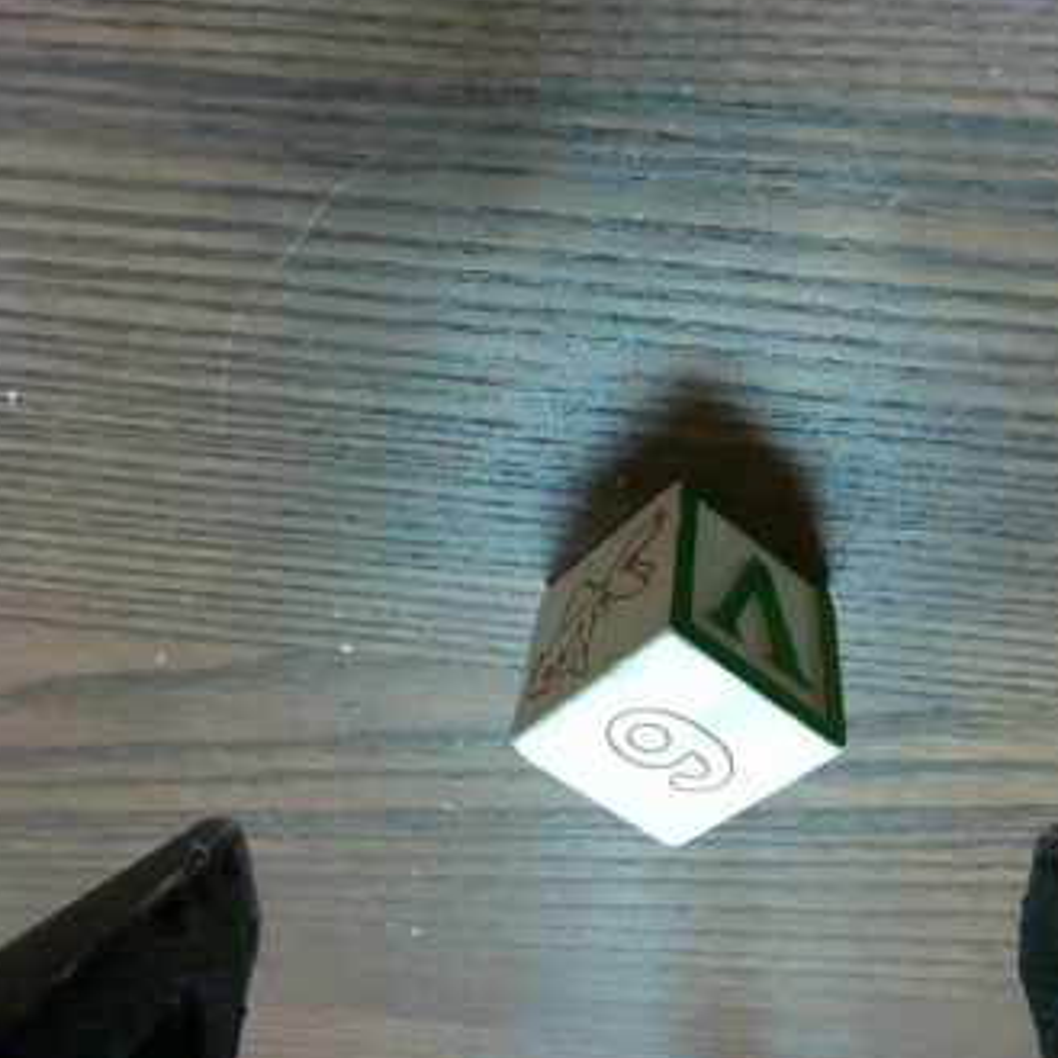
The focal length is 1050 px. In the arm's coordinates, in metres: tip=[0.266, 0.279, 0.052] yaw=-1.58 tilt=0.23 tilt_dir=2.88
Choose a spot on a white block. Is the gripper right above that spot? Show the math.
White block: at (683, 683)
Going straight down, the gripper lands at: (650, 630)
Gap right in the image ≈ 0.004 m
Gap up in the image ≈ -0.005 m
Image right, in the arm's axes = (cos(yaw), sin(yaw)) = (cos(-1.58), sin(-1.58)) = (-0.009, -1.000)
Image up, in the arm's axes = (-sin(yaw), cos(yaw)) = (1.000, -0.009)
Move = gap right × image right + gap up × image up = 0.004 × (-0.009, -1.000) + (-0.005) × (1.000, -0.009) = (-0.005, -0.004) m
New position = tip + move = (0.266, 0.279) + (-0.005, -0.004) = (0.261, 0.275) m
Distance to move = √((-0.005)² + (-0.004)²) = 0.006 m
Lined up (within 0.02 m)? 0.006 < 0.02, so yes
